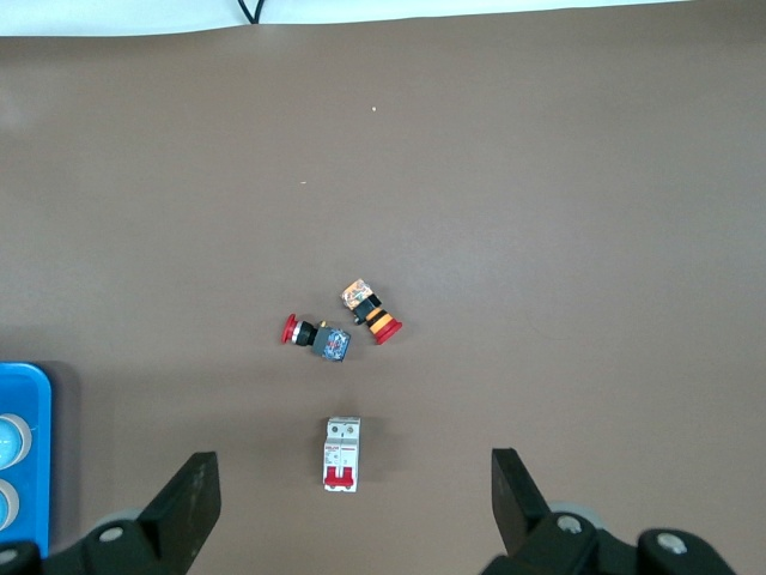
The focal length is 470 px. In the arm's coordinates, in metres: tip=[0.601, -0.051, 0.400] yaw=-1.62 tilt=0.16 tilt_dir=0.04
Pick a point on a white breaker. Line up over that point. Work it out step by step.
White breaker: at (342, 453)
Spot straight below the gripper: (379, 353)
Gap right in the picture ≈ -0.039 m
Gap up in the picture ≈ -0.101 m
Picture right, in the arm's axes = (cos(yaw), sin(yaw)) = (cos(-1.62), sin(-1.62)) = (-0.049, -0.999)
Picture up, in the arm's axes = (-sin(yaw), cos(yaw)) = (0.999, -0.049)
Move = gap right × picture right + gap up × picture up = -0.039 × (-0.049, -0.999) + (-0.101) × (0.999, -0.049) = (-0.099, 0.044) m
New position = tip + move = (0.601, -0.051) + (-0.099, 0.044) = (0.502, -0.007) m
Length of the move = √((-0.099)² + 0.044²) = 0.108 m
Lined up before moving (within 0.02 m)? 0.108 ≥ 0.02, so no
